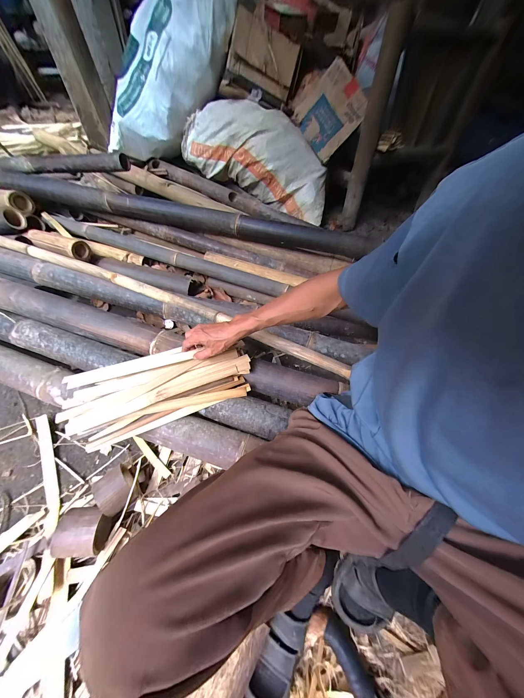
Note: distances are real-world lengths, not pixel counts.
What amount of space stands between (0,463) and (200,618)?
0.69m

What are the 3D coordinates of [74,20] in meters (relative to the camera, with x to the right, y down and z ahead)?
(-0.785, -1.378, 0.974)

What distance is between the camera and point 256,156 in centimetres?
113.1

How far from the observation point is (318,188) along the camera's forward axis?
49.08 inches

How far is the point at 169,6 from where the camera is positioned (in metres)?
0.95

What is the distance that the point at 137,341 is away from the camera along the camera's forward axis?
2.079 feet

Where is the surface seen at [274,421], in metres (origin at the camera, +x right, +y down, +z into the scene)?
(0.028, 0.167, 0.533)

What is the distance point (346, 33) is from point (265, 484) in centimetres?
194.9

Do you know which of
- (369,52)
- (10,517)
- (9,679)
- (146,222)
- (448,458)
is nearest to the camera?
(448,458)

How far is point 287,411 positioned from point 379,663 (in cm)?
46.4

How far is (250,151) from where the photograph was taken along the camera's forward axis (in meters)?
1.12

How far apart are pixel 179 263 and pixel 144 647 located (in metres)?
0.95

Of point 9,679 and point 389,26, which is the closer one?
point 9,679

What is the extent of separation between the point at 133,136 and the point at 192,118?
0.31 m

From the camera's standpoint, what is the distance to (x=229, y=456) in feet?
1.62

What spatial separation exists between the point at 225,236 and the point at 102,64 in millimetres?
973

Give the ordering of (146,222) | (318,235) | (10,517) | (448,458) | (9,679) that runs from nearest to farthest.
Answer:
(448,458) → (9,679) → (10,517) → (318,235) → (146,222)

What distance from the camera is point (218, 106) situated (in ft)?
3.61

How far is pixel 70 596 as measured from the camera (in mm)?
417

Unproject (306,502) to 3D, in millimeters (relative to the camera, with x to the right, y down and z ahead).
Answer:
(56, 193, 292)

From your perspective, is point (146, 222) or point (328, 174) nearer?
point (146, 222)

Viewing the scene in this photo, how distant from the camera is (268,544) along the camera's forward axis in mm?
249

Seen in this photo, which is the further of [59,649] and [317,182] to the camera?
[317,182]
